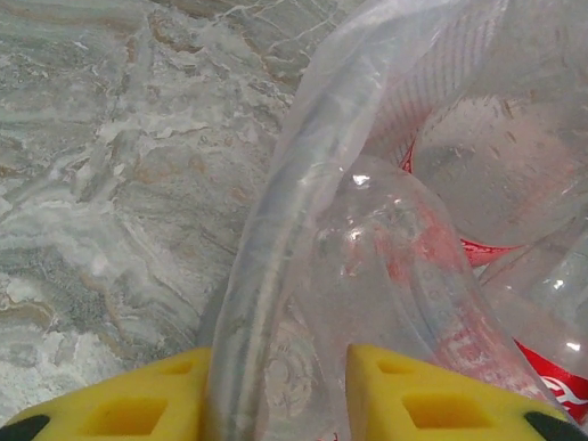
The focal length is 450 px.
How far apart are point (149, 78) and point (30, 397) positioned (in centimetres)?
25.6

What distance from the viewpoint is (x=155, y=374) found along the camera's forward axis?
0.250 ft

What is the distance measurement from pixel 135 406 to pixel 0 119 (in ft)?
1.12

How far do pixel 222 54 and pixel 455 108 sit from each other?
0.889 ft

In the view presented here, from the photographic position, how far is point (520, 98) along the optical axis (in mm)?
173

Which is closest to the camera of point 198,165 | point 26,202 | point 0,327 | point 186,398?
point 186,398

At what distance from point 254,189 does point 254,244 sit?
0.989 feet

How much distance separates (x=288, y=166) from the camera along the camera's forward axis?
0.08 m

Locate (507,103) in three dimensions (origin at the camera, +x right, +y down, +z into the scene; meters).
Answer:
(0.084, -0.046, 0.176)

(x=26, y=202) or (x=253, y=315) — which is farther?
(x=26, y=202)

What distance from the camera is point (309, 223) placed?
0.08 m

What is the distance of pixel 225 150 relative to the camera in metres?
0.38

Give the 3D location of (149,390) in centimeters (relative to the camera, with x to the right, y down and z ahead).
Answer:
(-2.3, 2.7, 7.1)

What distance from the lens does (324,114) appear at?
87 mm

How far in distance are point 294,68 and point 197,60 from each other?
90mm

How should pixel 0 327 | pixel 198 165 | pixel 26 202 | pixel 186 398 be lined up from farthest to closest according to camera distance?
pixel 198 165 > pixel 26 202 > pixel 0 327 > pixel 186 398

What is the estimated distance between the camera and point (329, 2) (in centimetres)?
44.8

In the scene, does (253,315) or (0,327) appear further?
(0,327)

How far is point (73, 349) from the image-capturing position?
12.11 inches

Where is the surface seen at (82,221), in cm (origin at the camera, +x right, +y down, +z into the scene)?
(-15.8, 0.1, 32.8)

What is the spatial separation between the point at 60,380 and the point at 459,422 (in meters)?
0.30

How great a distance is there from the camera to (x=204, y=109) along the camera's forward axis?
1.243 ft
